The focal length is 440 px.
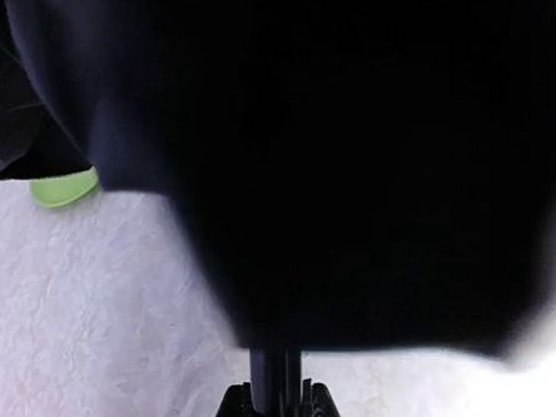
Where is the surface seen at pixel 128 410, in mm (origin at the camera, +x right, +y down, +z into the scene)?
(-122, 167, 325)

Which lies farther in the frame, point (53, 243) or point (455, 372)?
point (53, 243)

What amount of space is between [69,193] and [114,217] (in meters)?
0.09

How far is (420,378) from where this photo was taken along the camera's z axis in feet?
0.90

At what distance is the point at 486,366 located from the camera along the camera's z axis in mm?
263

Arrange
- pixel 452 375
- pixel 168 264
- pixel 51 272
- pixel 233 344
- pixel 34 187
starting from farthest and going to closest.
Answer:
pixel 34 187, pixel 51 272, pixel 168 264, pixel 233 344, pixel 452 375

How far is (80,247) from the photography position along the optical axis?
43.2cm

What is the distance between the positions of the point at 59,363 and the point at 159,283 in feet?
0.43

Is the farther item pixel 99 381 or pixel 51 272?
pixel 51 272

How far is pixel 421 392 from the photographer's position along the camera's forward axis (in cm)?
27.0

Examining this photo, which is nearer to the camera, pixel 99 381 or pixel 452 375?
pixel 452 375

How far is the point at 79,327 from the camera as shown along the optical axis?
1.253ft

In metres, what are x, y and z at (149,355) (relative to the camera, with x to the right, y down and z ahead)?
(-0.106, 0.123, 0.346)

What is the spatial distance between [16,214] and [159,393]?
0.33 metres

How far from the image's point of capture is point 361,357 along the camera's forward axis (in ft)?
0.97

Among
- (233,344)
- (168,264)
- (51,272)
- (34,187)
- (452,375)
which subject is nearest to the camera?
(452,375)

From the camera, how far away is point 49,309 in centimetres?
40.4

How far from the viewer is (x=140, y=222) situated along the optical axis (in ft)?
1.39

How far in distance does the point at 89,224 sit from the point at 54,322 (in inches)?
4.40

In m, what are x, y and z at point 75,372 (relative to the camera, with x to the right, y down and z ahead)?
(-0.184, 0.152, 0.358)

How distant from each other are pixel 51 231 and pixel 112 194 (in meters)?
0.09

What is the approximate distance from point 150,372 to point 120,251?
130 mm

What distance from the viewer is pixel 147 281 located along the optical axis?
1.266ft
